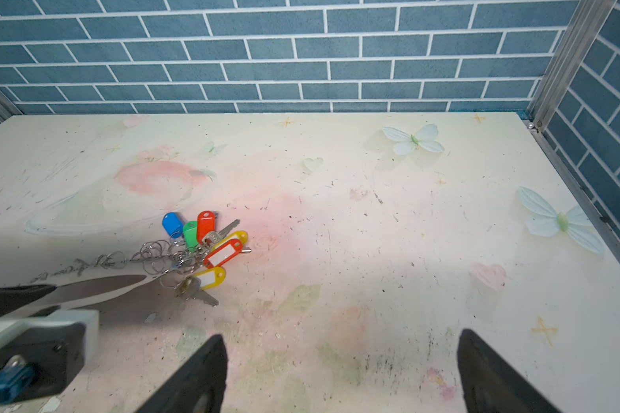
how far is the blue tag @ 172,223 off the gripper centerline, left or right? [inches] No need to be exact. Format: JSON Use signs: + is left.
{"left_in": 9}
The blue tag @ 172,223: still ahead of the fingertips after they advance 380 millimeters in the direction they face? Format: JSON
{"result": false}
